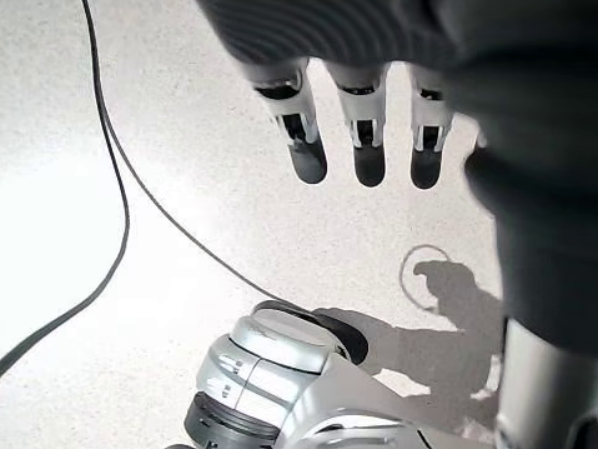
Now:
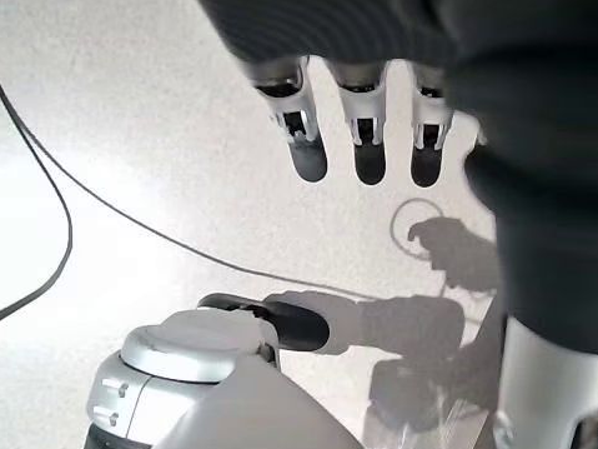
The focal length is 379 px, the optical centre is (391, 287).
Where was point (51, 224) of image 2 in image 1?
[136, 224]
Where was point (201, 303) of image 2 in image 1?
[260, 307]
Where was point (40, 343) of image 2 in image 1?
[109, 331]
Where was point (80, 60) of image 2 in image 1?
[181, 85]
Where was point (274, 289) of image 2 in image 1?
[322, 303]
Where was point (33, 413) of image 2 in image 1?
[92, 396]
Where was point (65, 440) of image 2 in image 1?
[116, 426]
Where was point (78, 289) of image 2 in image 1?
[150, 285]
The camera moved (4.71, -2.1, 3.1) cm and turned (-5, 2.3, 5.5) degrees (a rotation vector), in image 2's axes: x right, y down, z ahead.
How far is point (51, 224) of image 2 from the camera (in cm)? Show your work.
Match in image 1: (136, 224)
Lens distortion: too large to triangulate
Depth by eye ≈ 52.7 cm
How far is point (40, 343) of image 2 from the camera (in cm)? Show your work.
Match in image 1: (109, 331)
Lens distortion: small
Corrected for the turn = (109, 331) rotated by (5, -2.3, -5.5) degrees = (92, 327)
Shift in x = 92 - 40 = 52 px
Pixels from centre = 92 - 391 = -299 px
Depth = (focal length * move right - pixels from centre * move ahead) / shift = (379 * 4.71 - (-299) * 3.1) / 52 = (1785.09 - (-926.9)) / 52 = 2711.99 / 52 = 52.2 cm
